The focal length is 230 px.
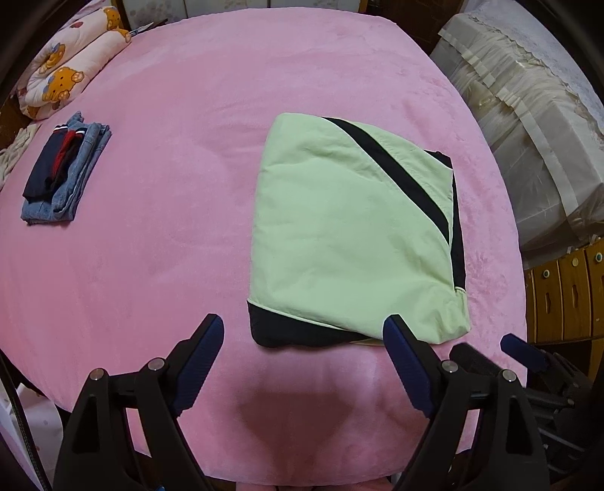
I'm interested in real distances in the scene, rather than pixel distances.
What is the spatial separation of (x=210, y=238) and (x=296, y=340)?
0.155 m

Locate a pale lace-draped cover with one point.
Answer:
(527,113)

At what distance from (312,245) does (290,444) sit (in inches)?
9.16

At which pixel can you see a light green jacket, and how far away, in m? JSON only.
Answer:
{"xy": [350, 234], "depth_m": 0.262}

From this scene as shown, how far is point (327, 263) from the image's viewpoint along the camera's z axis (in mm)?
257

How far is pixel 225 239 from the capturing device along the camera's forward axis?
0.885ft

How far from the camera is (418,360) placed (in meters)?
0.076

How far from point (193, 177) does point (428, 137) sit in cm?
40.6

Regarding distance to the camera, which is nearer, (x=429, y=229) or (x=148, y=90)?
(x=429, y=229)

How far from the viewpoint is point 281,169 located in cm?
28.3

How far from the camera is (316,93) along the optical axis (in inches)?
14.37

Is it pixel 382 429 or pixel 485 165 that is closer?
pixel 382 429

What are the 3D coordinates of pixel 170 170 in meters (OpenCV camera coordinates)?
(-0.196, -0.130, 0.296)

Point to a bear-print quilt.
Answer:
(71, 63)

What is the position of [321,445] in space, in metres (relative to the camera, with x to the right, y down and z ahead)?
(0.023, 0.213, 0.203)

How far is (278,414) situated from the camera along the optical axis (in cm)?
21.5

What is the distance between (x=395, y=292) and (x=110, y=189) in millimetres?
454

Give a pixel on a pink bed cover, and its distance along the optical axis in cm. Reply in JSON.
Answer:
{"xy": [169, 264], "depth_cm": 25.5}

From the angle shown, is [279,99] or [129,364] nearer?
[129,364]

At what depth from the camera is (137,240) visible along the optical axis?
0.260 m

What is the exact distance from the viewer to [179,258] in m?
0.258
